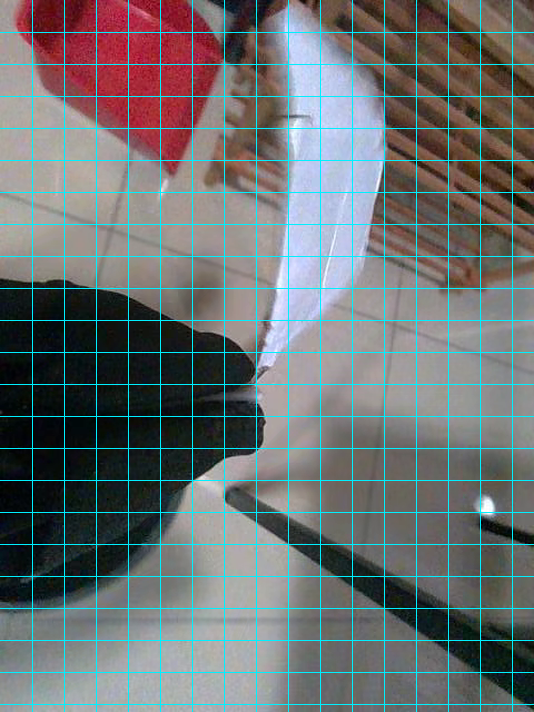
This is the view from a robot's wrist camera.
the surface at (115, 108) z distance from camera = 69.2 cm
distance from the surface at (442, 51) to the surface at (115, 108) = 47.0 cm
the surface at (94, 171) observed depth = 70.6 cm
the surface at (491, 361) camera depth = 97.1 cm
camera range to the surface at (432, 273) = 93.8 cm
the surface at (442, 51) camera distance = 55.7 cm
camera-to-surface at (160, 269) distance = 73.0 cm
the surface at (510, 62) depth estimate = 43.9 cm
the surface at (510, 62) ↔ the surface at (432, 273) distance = 52.2 cm
